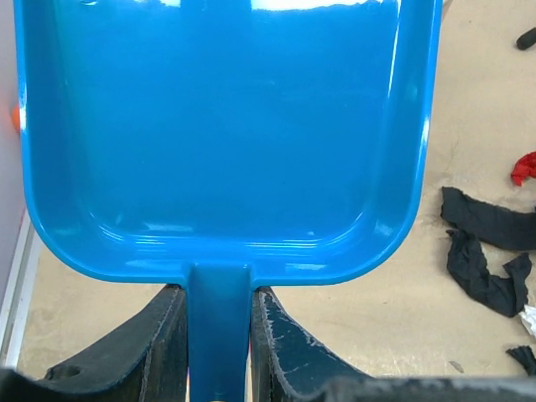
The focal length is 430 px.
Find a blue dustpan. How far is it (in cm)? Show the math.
Location: (226, 90)
Opposite edges: (29, 209), (416, 209)
Size in pixels = 416 − 29 = 387 px
Physical size ≈ 11.4 cm
Depth = focal length × physical size ÷ size in pixels = 430 × 11.4 ÷ 387 = 12.7 cm
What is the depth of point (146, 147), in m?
0.141
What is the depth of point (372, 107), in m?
0.137
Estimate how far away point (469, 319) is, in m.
0.417
